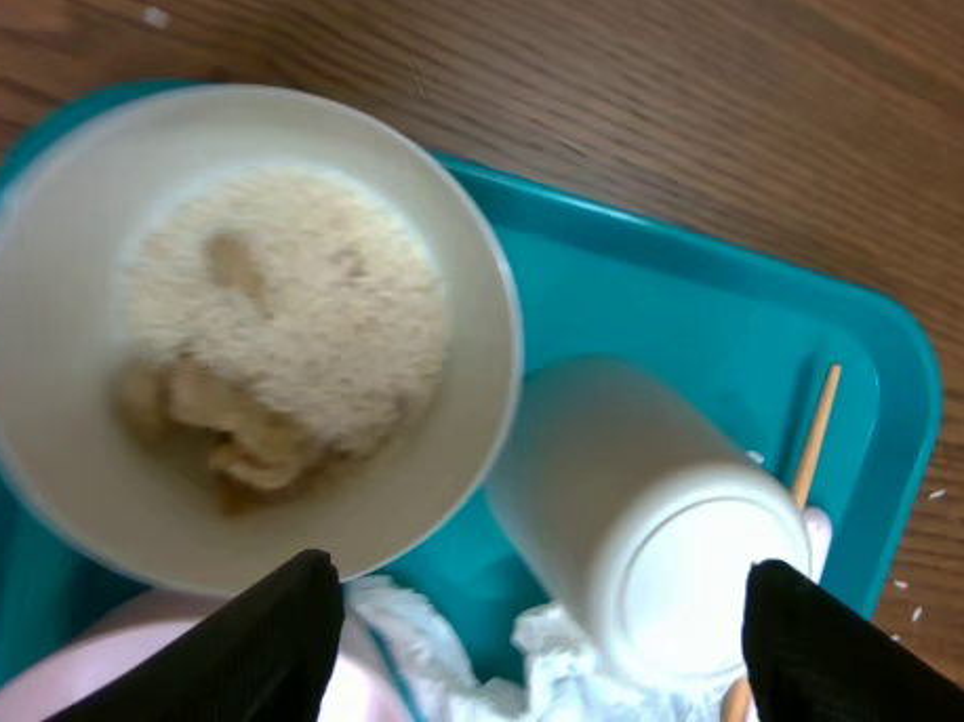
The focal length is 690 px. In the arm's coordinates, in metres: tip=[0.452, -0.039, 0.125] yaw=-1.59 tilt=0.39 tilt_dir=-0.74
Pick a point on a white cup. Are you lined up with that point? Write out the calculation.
White cup: pixel (659, 533)
Spot straight below the gripper: (447, 406)
Offset right in the image ≈ 0.038 m
Offset up in the image ≈ -0.015 m
Image right, in the arm's axes = (cos(yaw), sin(yaw)) = (cos(-1.59), sin(-1.59)) = (-0.019, -1.000)
Image up, in the arm's axes = (-sin(yaw), cos(yaw)) = (1.000, -0.019)
Move = offset right * image right + offset up * image up = 0.038 * (-0.019, -1.000) + (-0.015) * (1.000, -0.019) = (-0.016, -0.038) m
Target = tip + move = (0.452, -0.039) + (-0.016, -0.038) = (0.436, -0.077) m
Distance to move = sqrt((-0.016)^2 + (-0.038)^2) = 0.041 m
Lined up (within 0.02 m)? 0.041 >= 0.02, so no
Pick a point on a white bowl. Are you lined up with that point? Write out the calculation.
White bowl: pixel (3, 281)
Spot straight below the gripper: (447, 406)
Offset right in the image ≈ -0.096 m
Offset up in the image ≈ 0.037 m
Image right, in the arm's axes = (cos(yaw), sin(yaw)) = (cos(-1.59), sin(-1.59)) = (-0.019, -1.000)
Image up, in the arm's axes = (-sin(yaw), cos(yaw)) = (1.000, -0.019)
Move = offset right * image right + offset up * image up = -0.096 * (-0.019, -1.000) + 0.037 * (1.000, -0.019) = (0.039, 0.095) m
Target = tip + move = (0.452, -0.039) + (0.039, 0.095) = (0.491, 0.056) m
Distance to move = sqrt(0.039^2 + 0.095^2) = 0.103 m
Lined up (within 0.02 m)? 0.103 >= 0.02, so no
